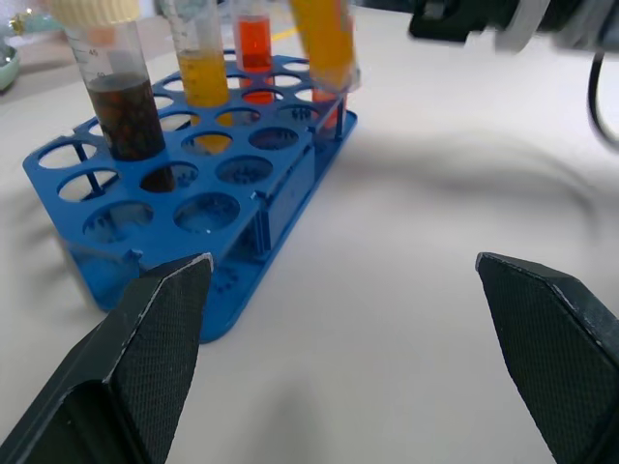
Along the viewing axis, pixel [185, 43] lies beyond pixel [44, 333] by 5.5 cm.
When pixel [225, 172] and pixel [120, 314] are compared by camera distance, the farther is pixel [225, 172].
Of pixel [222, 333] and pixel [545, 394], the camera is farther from pixel [222, 333].
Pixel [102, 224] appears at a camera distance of 17.4 cm.
